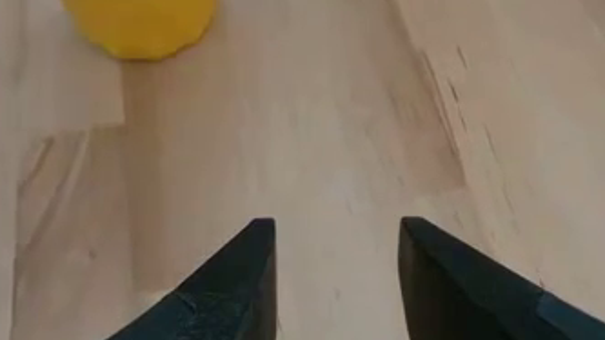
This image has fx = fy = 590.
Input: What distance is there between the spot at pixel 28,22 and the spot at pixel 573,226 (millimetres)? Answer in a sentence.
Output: A straight line from the spot at pixel 28,22 to the spot at pixel 573,226 would be 271 millimetres long.
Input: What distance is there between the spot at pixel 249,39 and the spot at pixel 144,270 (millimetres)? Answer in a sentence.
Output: A straight line from the spot at pixel 249,39 to the spot at pixel 144,270 would be 122 millimetres long.
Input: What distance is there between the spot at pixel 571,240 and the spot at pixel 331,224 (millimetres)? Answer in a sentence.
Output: A straight line from the spot at pixel 571,240 to the spot at pixel 331,224 would be 95 millimetres long.
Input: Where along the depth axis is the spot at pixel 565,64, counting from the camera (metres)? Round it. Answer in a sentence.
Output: Along the camera's viewing axis, the spot at pixel 565,64 is 0.28 metres out.
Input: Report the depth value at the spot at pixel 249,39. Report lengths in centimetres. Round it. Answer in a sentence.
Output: The spot at pixel 249,39 has a depth from the camera of 28 centimetres.
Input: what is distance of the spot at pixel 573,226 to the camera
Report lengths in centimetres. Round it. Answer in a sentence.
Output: In this image, the depth of the spot at pixel 573,226 is roughly 24 centimetres.
